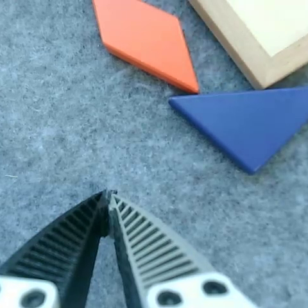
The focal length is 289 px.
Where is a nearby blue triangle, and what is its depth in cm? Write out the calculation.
Position in the image: (255, 126)
Edges: (246, 91), (252, 173)
Size in pixels = √((252 − 246)² + (173 − 91)²) = 82 px
Real size ≈ 3.4 cm
Distance from the camera = focal length × real size ÷ size in pixels = 289 × 3.4 ÷ 82 = 12.0 cm
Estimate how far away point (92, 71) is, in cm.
14.3
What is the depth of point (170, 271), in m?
0.08
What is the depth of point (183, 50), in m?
0.13
